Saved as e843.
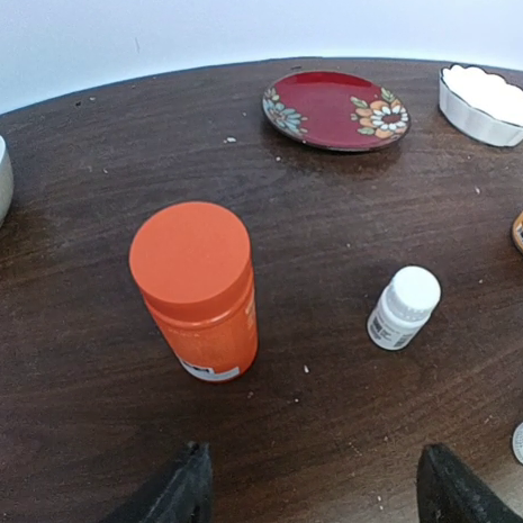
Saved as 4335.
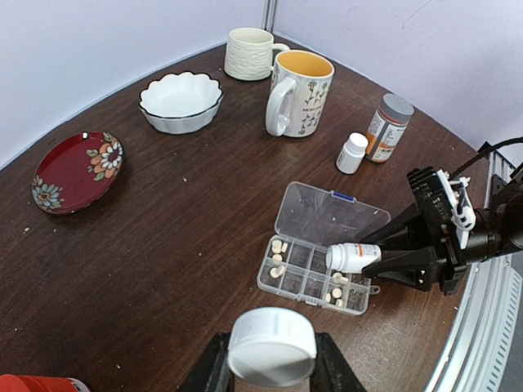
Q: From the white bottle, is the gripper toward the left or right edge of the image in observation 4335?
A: left
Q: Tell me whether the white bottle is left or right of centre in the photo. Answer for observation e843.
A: right
